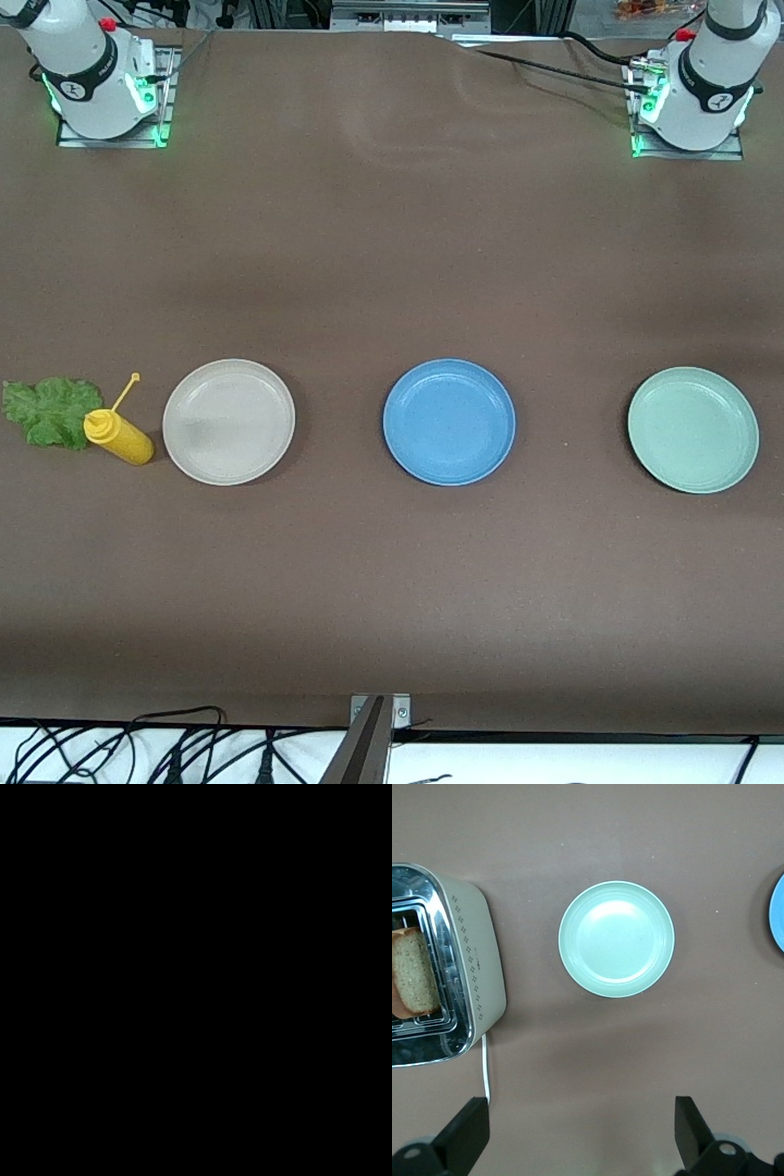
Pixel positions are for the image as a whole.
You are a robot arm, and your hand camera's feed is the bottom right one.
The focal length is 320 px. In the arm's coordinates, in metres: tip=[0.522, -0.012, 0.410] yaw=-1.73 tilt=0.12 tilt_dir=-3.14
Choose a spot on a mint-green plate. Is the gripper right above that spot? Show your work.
Mint-green plate: pixel (617, 940)
Where the gripper would land: (592, 971)
Error right in the image ≈ 0.044 m
Error up in the image ≈ 0.054 m
Image right, in the arm's axes = (cos(yaw), sin(yaw)) = (cos(-1.73), sin(-1.73)) = (-0.159, -0.987)
Image up, in the arm's axes = (-sin(yaw), cos(yaw)) = (0.987, -0.159)
Move = error right × image right + error up × image up = 0.044 × (-0.159, -0.987) + 0.054 × (0.987, -0.159) = (0.046, -0.052) m
Target = tip + move = (0.522, -0.012) + (0.046, -0.052) = (0.568, -0.064) m
Distance to move = √(0.046² + (-0.052)²) = 0.069 m
Lined up (within 0.02 m)? 0.069 ≥ 0.02, so no
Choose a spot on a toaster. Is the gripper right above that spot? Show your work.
Toaster: pixel (474, 959)
Where the gripper would land: (592, 971)
Error right in the image ≈ -0.158 m
Error up in the image ≈ 0.042 m
Image right, in the arm's axes = (cos(yaw), sin(yaw)) = (cos(-1.73), sin(-1.73)) = (-0.159, -0.987)
Image up, in the arm's axes = (-sin(yaw), cos(yaw)) = (0.987, -0.159)
Move = error right × image right + error up × image up = -0.158 × (-0.159, -0.987) + 0.042 × (0.987, -0.159) = (0.067, 0.149) m
Target = tip + move = (0.522, -0.012) + (0.067, 0.149) = (0.589, 0.137) m
Distance to move = √(0.067² + 0.149²) = 0.163 m
Lined up (within 0.02 m)? 0.163 ≥ 0.02, so no
